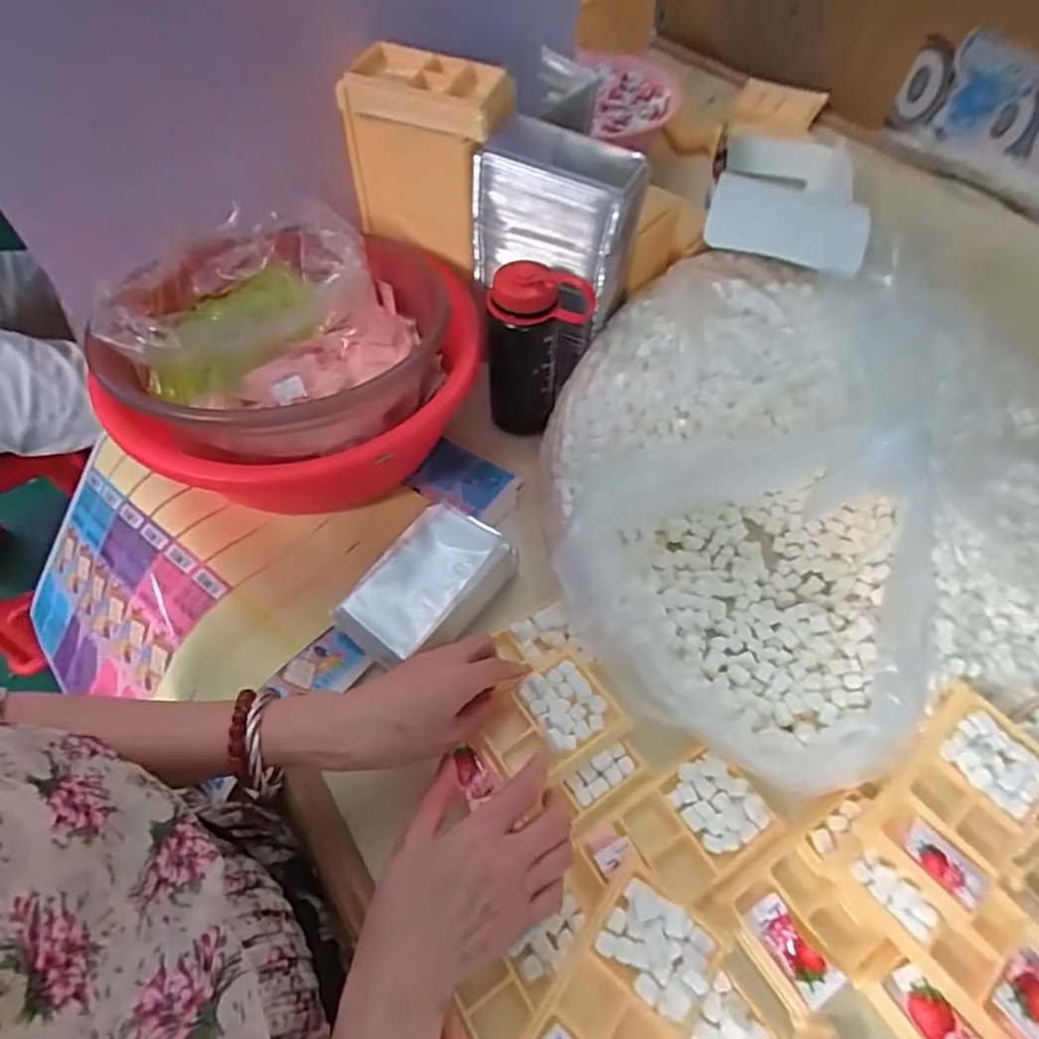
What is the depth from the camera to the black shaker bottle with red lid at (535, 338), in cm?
57.7
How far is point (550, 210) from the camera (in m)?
0.515
